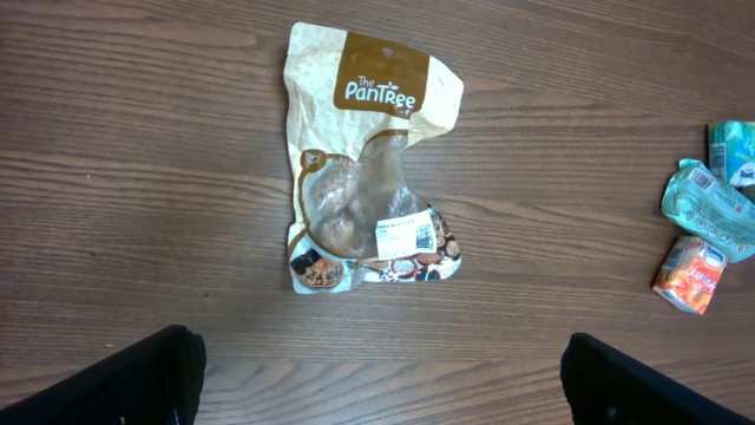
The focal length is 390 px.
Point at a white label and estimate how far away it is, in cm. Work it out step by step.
Location: (405, 234)
Edge pixels: (377, 240), (433, 230)
Size in the image = √((433 − 377)² + (240 − 230)²) = 57 px
True size ≈ 4.6 cm
Distance from the camera = focal length × true size ÷ size in the image = 390 × 4.6 ÷ 57 = 31.5 cm
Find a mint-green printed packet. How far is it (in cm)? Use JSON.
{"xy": [703, 204], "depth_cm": 42.8}
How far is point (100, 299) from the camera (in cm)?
30.1
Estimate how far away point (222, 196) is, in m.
0.324
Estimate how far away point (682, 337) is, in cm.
44.8
